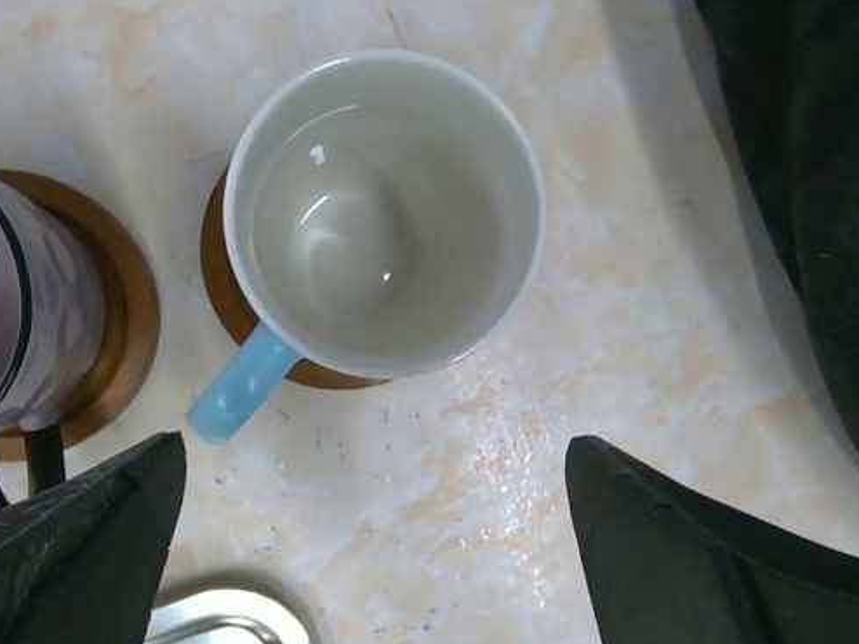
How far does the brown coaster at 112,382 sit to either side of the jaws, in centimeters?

left 10.3cm

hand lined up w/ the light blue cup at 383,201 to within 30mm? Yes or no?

no

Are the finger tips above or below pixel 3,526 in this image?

above

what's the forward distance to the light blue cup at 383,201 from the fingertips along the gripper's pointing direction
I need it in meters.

0.147m

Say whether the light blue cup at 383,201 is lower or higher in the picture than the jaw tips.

higher

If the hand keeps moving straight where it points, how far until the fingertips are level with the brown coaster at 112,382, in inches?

3.2in

